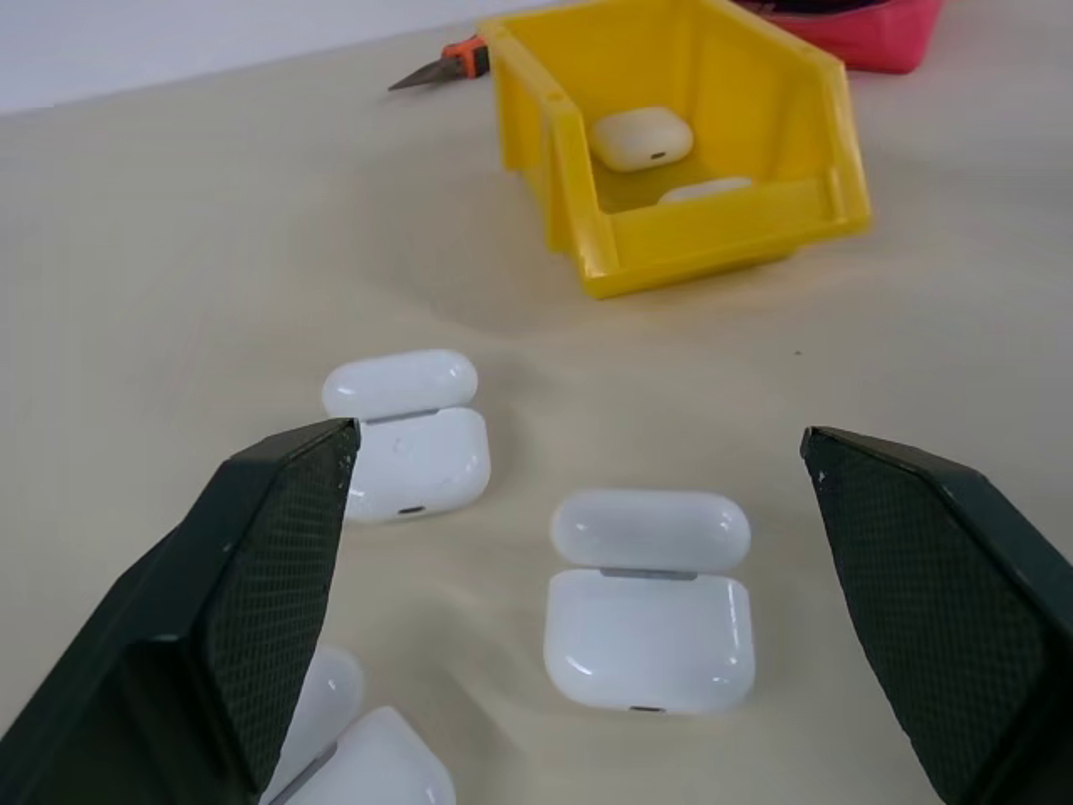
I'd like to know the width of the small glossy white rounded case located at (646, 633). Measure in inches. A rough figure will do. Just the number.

2

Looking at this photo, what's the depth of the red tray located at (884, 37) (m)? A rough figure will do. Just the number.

0.40

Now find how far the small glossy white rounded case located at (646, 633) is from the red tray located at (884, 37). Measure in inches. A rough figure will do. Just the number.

16

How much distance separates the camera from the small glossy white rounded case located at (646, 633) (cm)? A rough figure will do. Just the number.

16

